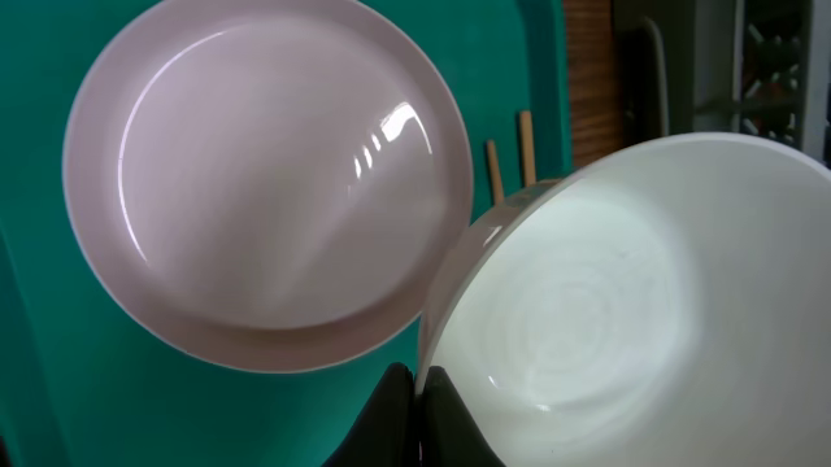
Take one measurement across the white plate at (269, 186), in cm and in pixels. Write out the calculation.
Physical size ≈ 18.3 cm
Edge pixels: (65, 185), (470, 185)
Apparent size = 470 - 65 = 405 px
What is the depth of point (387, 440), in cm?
6.1
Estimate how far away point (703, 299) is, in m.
0.128
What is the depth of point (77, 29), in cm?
19.2
